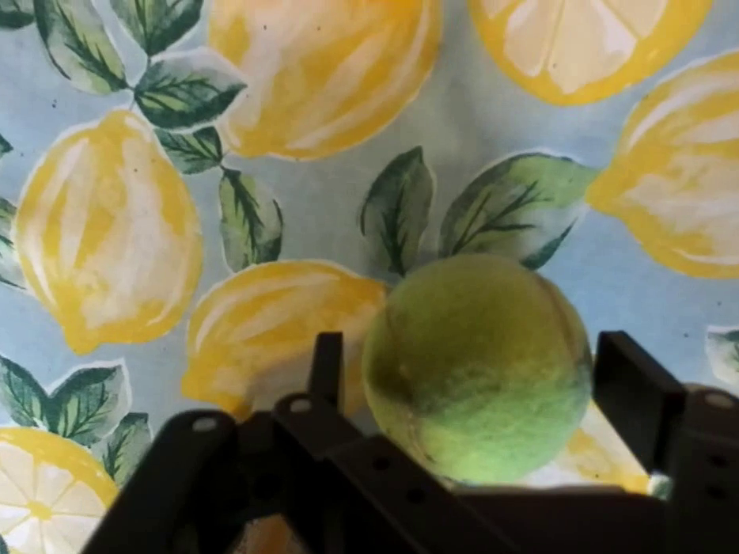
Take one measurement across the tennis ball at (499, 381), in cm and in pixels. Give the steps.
Physical size ≈ 5.8 cm
Edge pixels: (380, 309), (576, 429)
Apparent size = √((576 - 380)² + (429 - 309)²) = 230 px
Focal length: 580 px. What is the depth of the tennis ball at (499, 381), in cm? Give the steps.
Depth = focal length × physical size / apparent size = 580 × 5.8 / 230 = 14.6 cm
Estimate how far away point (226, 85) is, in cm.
18.8
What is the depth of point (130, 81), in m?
0.192
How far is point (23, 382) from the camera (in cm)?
23.7
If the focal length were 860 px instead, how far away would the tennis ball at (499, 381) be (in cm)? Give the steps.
Depth = focal length × physical size / apparent size = 860 × 5.8 / 230 = 21.7 cm
